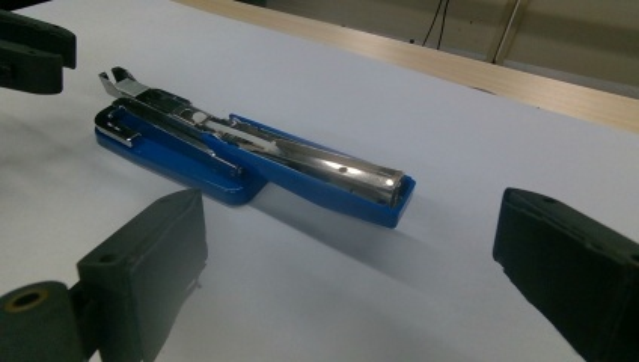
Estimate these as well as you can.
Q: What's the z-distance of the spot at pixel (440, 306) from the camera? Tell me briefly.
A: About 14.3 centimeters from the camera.
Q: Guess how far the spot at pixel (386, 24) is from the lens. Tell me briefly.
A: That's 135.1 centimeters.
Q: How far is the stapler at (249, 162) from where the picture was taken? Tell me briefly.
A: 17.2 centimeters from the camera.
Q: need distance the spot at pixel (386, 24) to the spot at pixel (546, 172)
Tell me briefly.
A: Close to 132.5 centimeters.
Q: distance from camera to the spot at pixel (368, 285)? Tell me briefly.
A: 15.0 centimeters from the camera.
